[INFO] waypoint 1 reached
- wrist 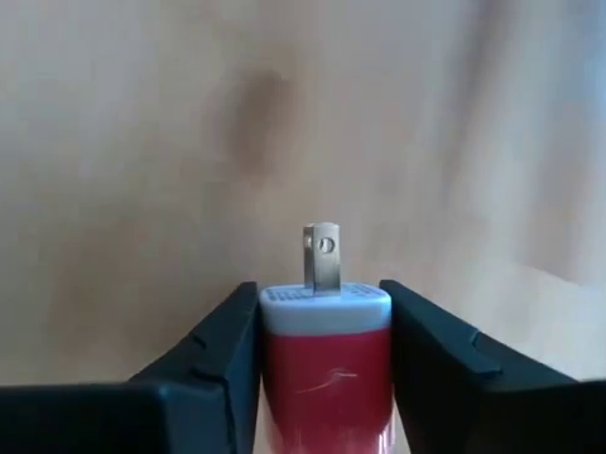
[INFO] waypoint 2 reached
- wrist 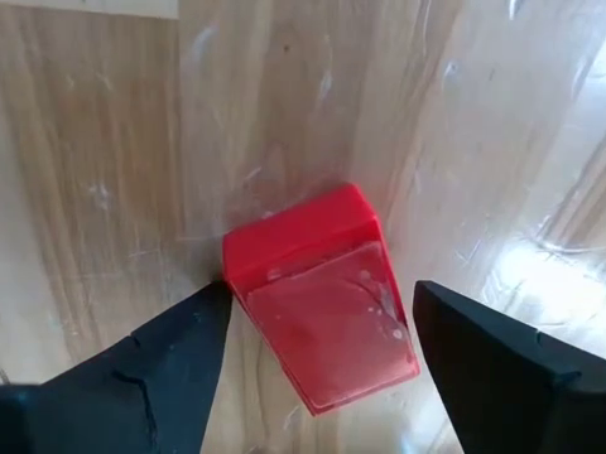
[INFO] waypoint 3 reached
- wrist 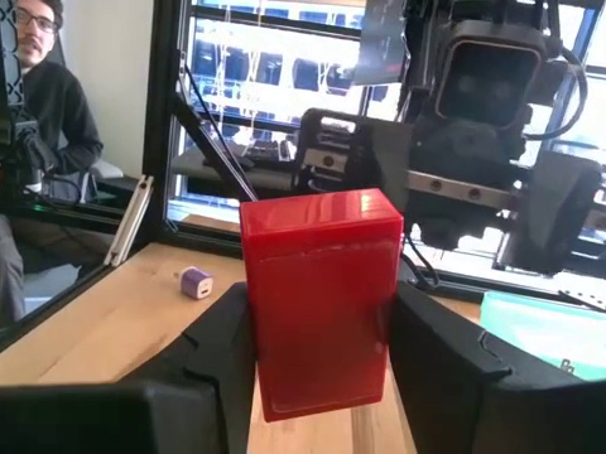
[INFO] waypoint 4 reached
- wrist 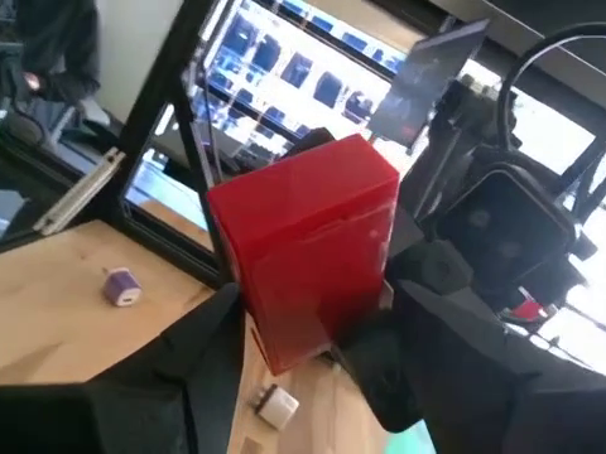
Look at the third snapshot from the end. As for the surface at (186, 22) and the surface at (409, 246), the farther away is the surface at (409, 246).
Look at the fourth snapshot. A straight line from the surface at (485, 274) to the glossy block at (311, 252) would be 0.129m long.
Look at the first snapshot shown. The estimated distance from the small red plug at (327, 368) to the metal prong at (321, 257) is 0.024m.
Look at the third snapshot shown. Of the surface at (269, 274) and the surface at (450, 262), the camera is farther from the surface at (450, 262).
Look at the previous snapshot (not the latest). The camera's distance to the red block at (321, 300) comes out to 0.091m.
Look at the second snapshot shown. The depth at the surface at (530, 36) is 0.081m.
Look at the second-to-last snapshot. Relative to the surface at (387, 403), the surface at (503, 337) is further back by 0.097m.
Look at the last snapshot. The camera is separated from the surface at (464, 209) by 0.182m.
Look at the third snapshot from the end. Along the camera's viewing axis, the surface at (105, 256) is 0.091m out.
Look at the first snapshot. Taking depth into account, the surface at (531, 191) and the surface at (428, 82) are 0.066m apart.
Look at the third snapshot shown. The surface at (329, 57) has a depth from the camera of 3.083m.
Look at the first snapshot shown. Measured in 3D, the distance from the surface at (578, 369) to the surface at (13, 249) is 0.215m.
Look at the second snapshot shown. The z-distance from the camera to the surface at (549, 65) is 0.085m.
